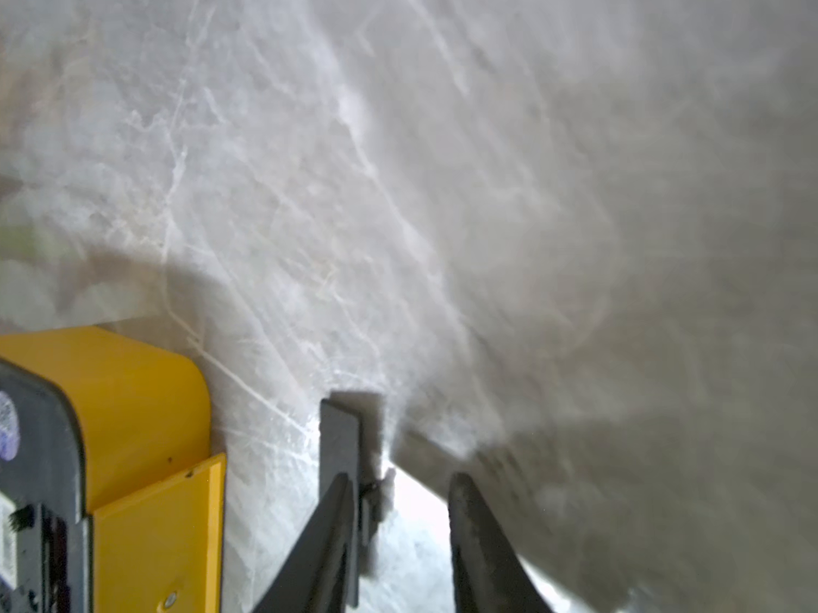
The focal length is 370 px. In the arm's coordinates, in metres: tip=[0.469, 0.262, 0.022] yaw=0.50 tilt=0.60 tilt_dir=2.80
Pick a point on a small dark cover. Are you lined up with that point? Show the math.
Small dark cover: at (339, 441)
Going straight down, the gripper lands at: (415, 476)
Gap right in the picture: about -0.024 m
Gap up in the picture: about 0.006 m
Picture right, in the arm's axes = (cos(yaw), sin(yaw)) = (cos(0.50), sin(0.50)) = (0.878, 0.479)
Picture up, in the arm's axes = (-sin(yaw), cos(yaw)) = (-0.479, 0.878)
Move = gap right * picture right + gap up * picture up = -0.024 * (0.878, 0.479) + 0.006 * (-0.479, 0.878) = (-0.024, -0.006) m
New position = tip + move = (0.469, 0.262) + (-0.024, -0.006) = (0.445, 0.256) m
Distance to move = sqrt((-0.024)^2 + (-0.006)^2) = 0.025 m
Lined up (within 0.02 m)? 0.025 >= 0.02, so no
